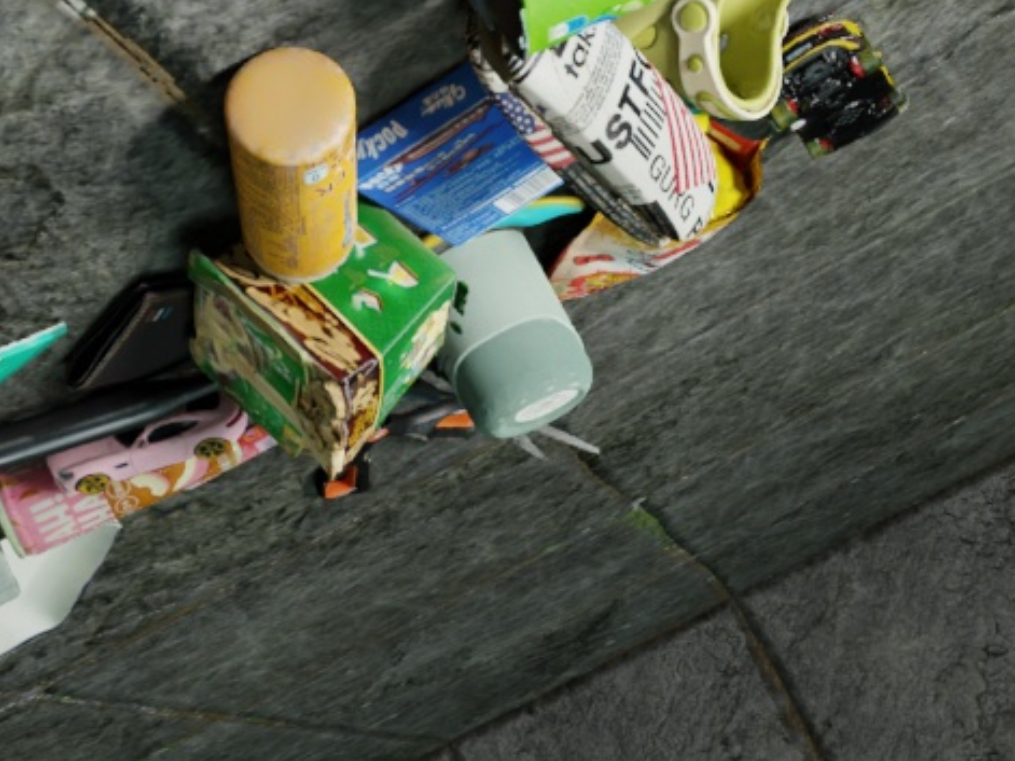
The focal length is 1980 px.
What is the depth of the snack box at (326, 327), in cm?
104.4
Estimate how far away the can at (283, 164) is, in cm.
92.7
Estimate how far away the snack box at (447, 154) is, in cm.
104.2
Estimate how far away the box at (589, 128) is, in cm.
94.4
